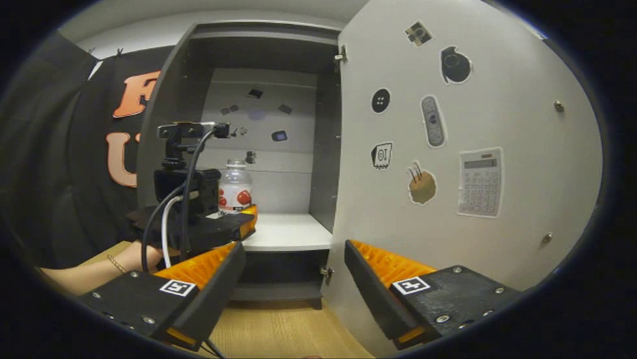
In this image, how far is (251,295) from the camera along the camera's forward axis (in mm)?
437

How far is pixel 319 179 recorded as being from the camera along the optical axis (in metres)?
0.57

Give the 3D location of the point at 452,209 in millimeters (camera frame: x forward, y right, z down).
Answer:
(142, 110, 30)

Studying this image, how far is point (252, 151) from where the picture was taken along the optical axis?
602 mm

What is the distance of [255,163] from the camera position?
1.989ft

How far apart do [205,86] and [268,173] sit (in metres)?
0.37

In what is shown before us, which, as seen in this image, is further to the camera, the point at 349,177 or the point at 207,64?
the point at 207,64

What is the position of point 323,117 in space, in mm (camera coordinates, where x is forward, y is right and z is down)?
(543, 15, -189)

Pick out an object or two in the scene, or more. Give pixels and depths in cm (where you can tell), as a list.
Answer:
- bottle (235,187)
- wooden desk (278,332)
- shelf (291,236): 43.7 cm
- cabinet door (500,120)

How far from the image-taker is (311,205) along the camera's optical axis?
2.085ft

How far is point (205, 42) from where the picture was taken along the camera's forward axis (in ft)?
1.15

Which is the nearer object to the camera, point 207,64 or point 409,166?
point 409,166

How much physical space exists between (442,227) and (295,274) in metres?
0.54

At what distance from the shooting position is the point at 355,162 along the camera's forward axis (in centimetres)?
32.1

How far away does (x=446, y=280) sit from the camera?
0.07m

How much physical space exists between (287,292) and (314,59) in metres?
0.74

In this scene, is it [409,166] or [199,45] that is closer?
[409,166]

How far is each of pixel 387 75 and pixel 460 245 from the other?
0.23 meters
